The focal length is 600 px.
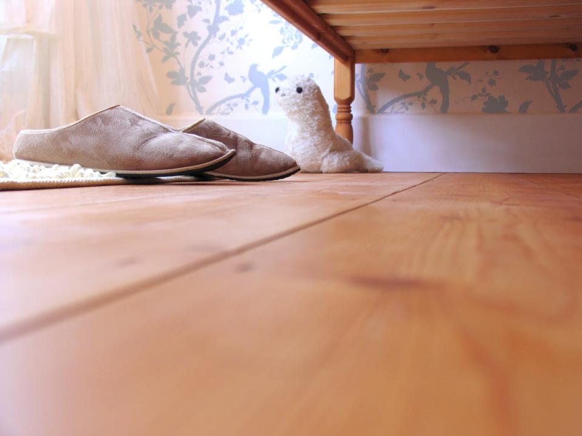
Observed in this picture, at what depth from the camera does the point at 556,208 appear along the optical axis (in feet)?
1.75

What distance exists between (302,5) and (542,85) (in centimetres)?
91

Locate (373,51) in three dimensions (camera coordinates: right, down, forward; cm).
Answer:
(25, -51, 183)

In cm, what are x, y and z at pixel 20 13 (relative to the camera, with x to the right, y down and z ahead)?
(-66, -50, 147)

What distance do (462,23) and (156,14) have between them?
1.13 metres

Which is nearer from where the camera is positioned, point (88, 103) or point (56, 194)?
point (56, 194)

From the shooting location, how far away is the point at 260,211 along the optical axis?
1.53 feet

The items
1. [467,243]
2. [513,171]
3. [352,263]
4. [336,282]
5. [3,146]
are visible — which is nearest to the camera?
[336,282]

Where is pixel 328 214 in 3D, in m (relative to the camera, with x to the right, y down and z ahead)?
(0.03, 0.00, 0.45)

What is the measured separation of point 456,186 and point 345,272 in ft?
2.37

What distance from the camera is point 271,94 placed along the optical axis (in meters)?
2.04

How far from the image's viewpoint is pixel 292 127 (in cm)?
168

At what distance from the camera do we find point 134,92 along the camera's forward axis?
1.84 metres

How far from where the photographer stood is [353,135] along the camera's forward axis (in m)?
1.95

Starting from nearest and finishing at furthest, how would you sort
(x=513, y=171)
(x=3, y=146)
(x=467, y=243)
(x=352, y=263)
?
(x=352, y=263) < (x=467, y=243) < (x=3, y=146) < (x=513, y=171)

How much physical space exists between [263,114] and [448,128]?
614 mm

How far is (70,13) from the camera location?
164 centimetres

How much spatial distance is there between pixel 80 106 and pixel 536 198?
1.34 m

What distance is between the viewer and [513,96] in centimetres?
186

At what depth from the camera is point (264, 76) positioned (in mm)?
2047

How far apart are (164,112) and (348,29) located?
867mm

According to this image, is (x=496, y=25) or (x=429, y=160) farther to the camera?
(x=429, y=160)

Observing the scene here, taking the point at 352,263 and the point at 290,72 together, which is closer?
the point at 352,263
